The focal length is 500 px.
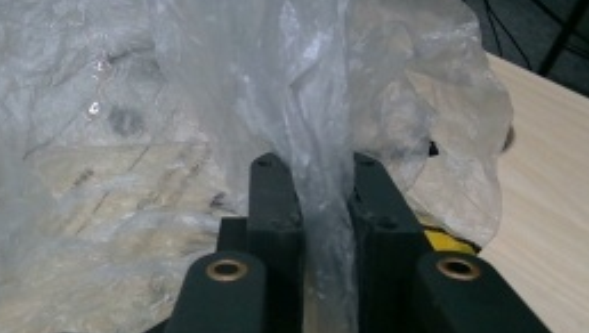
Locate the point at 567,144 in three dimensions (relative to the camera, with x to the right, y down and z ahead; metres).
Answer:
(0.220, -0.018, 0.412)

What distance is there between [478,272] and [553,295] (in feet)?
1.045

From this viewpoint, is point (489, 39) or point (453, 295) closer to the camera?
point (453, 295)

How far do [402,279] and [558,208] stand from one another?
351 mm

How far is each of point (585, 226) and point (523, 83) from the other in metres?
0.140

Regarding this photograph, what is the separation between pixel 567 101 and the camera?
43.6 cm

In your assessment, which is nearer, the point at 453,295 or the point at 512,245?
the point at 453,295

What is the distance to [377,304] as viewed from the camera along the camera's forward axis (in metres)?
0.081

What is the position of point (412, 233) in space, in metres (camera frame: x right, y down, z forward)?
(0.018, 0.010, 0.078)

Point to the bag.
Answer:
(128, 112)

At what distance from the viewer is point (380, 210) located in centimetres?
8.3

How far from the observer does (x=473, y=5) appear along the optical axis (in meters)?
1.425

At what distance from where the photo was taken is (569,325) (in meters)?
0.334

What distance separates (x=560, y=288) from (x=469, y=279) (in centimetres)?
32.4

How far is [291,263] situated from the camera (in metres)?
0.080

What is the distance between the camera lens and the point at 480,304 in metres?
0.066

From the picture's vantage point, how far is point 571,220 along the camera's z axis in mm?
375
